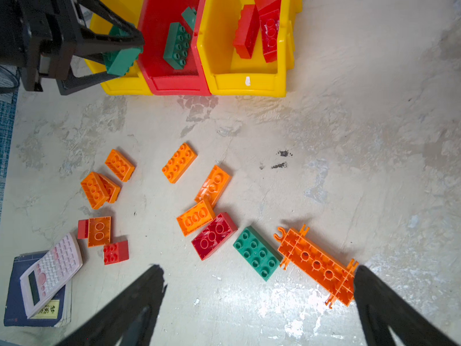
Which way does the orange brick at [183, 157] slide in the picture if it's pulled away from the green brick at [260, 255], left or right? -> left
If the green brick at [260, 255] started tipping sideways toward the orange brick at [183, 157], which side of the green brick at [260, 255], left or right as the camera sees it, would need a brace? -> left
